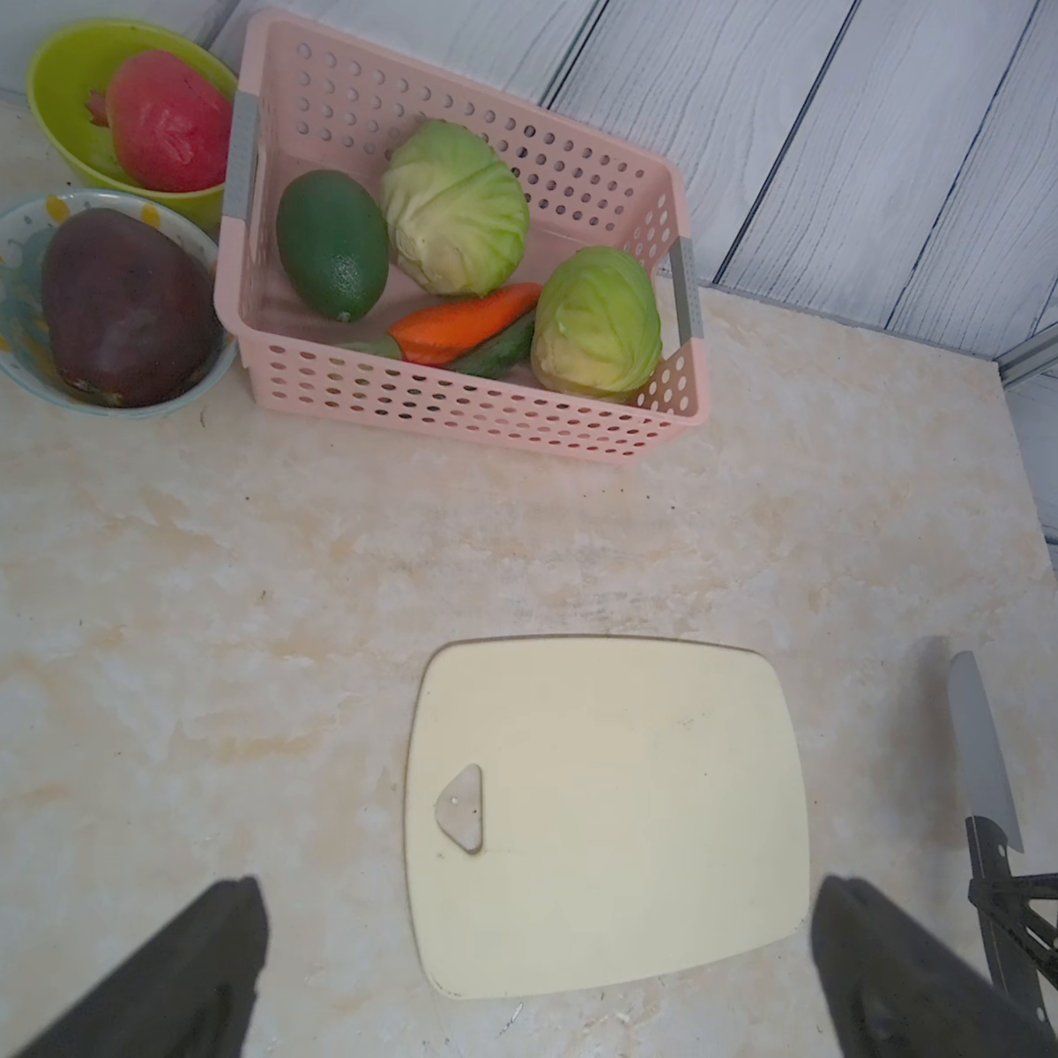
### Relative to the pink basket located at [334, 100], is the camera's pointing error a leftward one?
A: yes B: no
B

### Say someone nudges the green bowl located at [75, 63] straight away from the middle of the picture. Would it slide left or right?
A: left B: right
A

